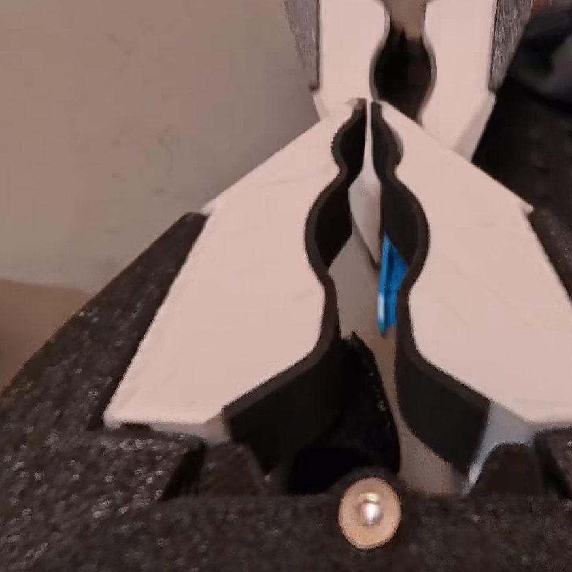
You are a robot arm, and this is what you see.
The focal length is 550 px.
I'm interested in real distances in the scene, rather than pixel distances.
How far is the spot at pixel x=293, y=518 to the spot at pixel x=486, y=376?
Answer:
2.8 centimeters.
Between the spot at pixel x=28, y=227 and the spot at pixel x=468, y=183, what's the distance?
Answer:
15.9 centimeters.
Verify: the spot at pixel x=396, y=31 has smaller depth from the camera than the spot at pixel x=486, y=376. Return a boolean.
Answer:
False
Compared with the spot at pixel x=553, y=174, is the spot at pixel x=28, y=227 farther from the camera? Return a boolean.
Answer:
False
Which of the two, the spot at pixel x=220, y=293 or the spot at pixel x=293, y=518, is further from the camera?
Answer:
The spot at pixel x=220, y=293.
Is the separation between the spot at pixel x=468, y=183 and the camera under 7.5 centimeters? Return a boolean.
Answer:
False
Estimate how far the spot at pixel x=220, y=293 lies from the spot at pixel x=396, y=31 in the physical scene.
Answer:
16.1 centimeters.
